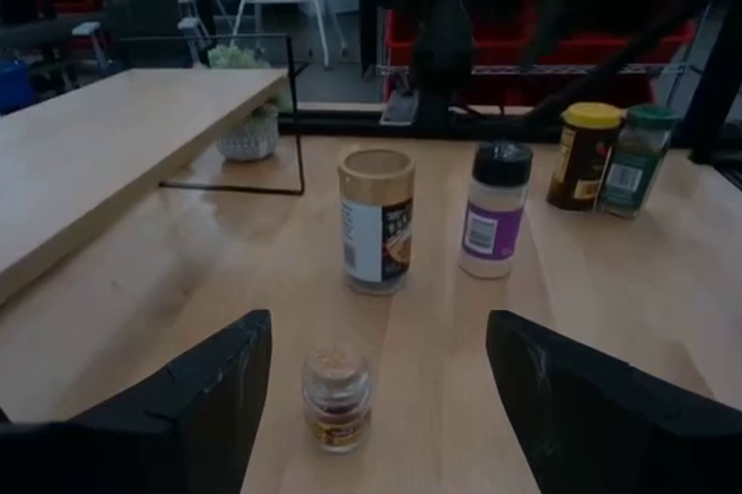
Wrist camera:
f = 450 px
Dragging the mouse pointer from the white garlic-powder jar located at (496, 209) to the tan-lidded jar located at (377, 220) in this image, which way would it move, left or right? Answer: Left.
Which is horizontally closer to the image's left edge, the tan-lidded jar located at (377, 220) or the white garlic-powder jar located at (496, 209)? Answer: The tan-lidded jar.
